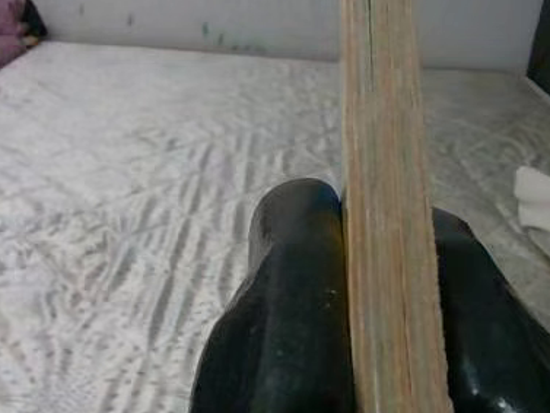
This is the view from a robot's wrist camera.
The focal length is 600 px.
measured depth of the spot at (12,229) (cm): 79.8
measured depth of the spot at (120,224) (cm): 81.9
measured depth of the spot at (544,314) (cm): 70.4
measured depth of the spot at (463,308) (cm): 6.8
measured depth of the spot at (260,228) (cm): 9.2
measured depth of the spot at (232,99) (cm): 123.5
